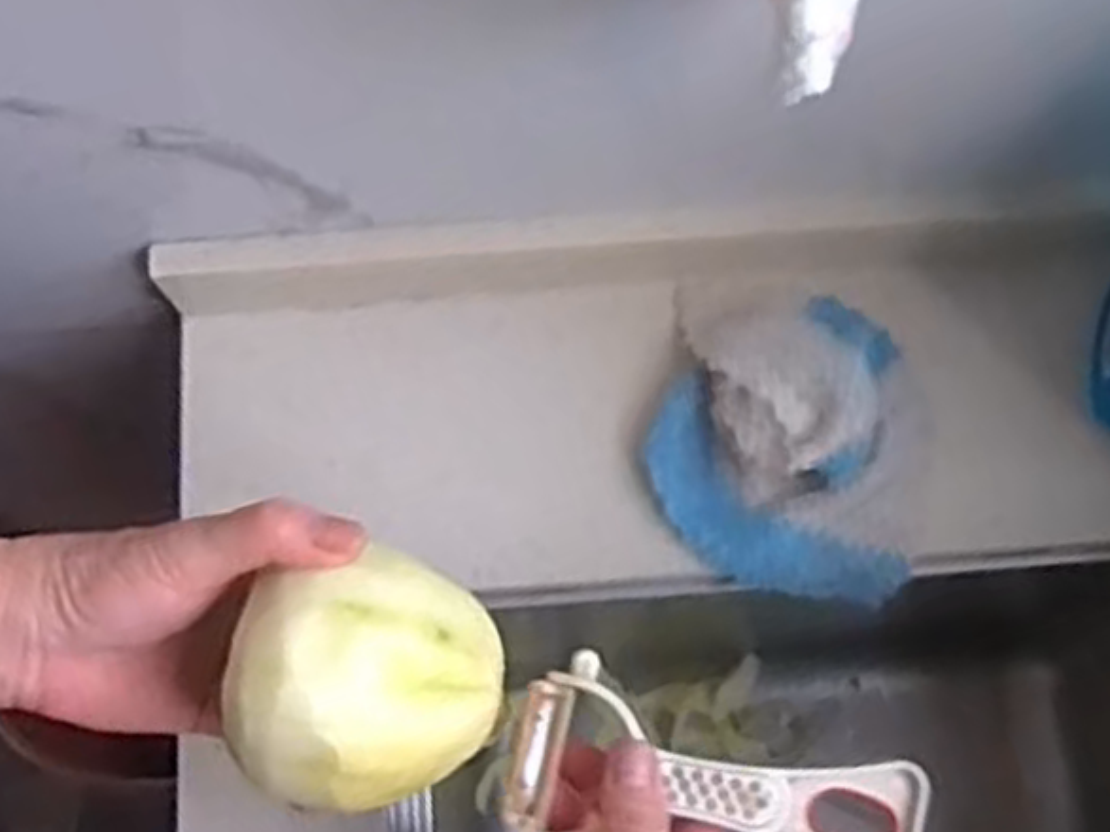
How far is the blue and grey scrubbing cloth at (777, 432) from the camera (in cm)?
57.7
